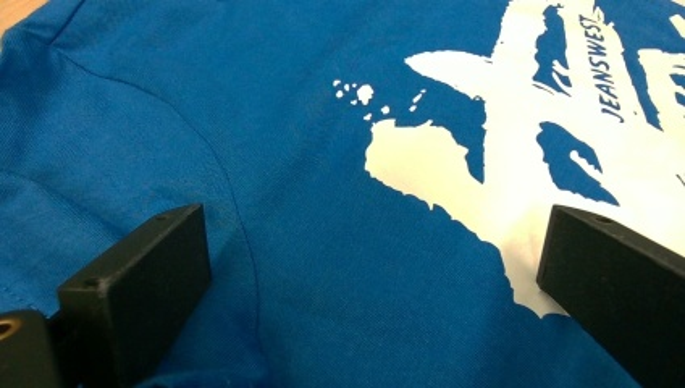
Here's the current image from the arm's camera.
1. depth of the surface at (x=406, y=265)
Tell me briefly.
About 0.10m.
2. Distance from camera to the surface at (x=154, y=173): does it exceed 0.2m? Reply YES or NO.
NO
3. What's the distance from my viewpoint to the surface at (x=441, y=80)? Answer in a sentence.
The camera is 0.13m from the surface at (x=441, y=80).
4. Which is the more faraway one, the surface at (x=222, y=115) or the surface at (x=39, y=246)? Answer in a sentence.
The farther one is the surface at (x=222, y=115).
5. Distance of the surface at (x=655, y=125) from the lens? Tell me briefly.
Depth: 0.12m.
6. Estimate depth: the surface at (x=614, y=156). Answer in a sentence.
It's roughly 0.11m from the lens.
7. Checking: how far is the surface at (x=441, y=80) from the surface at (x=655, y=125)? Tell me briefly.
Somewhere around 0.07m.
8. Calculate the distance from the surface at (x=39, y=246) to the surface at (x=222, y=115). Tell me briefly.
~0.06m
